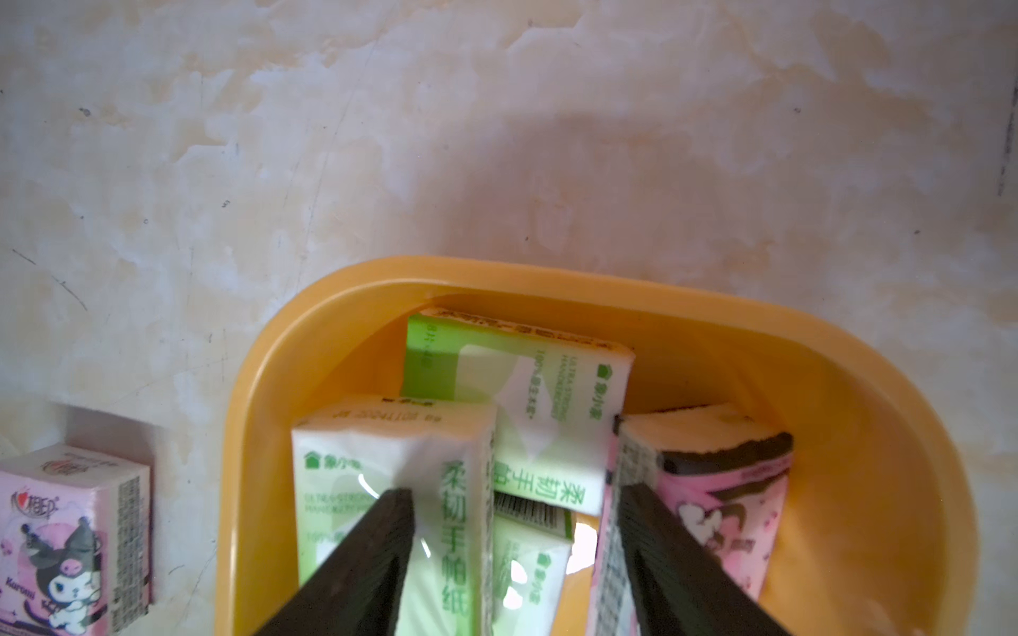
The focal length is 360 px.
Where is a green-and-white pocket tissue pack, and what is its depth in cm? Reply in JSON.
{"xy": [553, 378], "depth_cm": 10.8}
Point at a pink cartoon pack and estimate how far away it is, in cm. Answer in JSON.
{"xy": [86, 588], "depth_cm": 15.2}
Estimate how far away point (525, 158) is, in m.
0.141
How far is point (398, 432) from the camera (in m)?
0.090
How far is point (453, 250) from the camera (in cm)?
14.7
